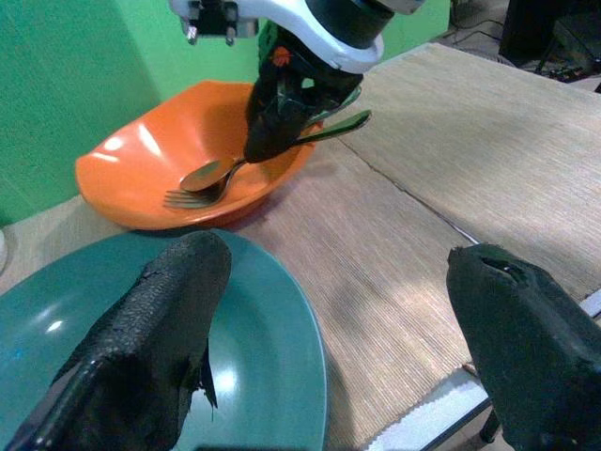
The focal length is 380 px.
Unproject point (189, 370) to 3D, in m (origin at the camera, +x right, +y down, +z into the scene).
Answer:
(-0.023, 0.029, 0.077)

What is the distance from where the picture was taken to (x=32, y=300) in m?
0.244

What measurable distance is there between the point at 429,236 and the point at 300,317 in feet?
0.364

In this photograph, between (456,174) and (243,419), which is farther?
(456,174)

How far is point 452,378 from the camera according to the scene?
7.63 inches

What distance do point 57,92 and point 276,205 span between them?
20.5 cm

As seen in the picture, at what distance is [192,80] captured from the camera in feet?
1.181

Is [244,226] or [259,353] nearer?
[259,353]

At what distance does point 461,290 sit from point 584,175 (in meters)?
0.247

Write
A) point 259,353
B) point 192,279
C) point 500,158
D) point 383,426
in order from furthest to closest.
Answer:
point 500,158
point 259,353
point 383,426
point 192,279

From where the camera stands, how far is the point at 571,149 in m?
0.291

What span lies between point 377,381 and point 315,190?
159 mm

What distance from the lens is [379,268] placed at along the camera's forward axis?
0.246m

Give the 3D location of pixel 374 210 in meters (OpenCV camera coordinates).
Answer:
(0.054, -0.012, 0.282)

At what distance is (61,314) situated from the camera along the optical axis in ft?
0.814

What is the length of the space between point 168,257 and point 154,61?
1.035 feet

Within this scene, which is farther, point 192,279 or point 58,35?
point 58,35

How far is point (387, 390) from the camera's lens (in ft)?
0.640

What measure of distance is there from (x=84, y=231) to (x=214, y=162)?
0.126 metres

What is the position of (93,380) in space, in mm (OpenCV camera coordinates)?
(-31, 23, 56)

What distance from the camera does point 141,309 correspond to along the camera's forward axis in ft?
0.218

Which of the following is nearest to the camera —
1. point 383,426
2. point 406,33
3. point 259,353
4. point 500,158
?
point 383,426

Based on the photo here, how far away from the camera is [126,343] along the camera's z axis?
0.061 m
